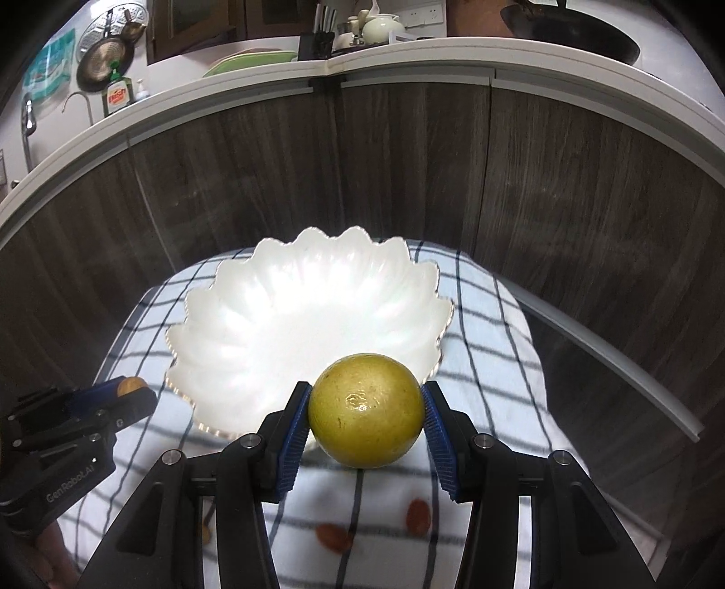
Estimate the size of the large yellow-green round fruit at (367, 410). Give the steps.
Real size ≈ 4.2 cm
Edges: (308, 410), (424, 410)
Size in the image = 424 - 308 = 116 px
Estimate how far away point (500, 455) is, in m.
0.063
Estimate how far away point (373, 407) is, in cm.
9.0
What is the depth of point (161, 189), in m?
0.379
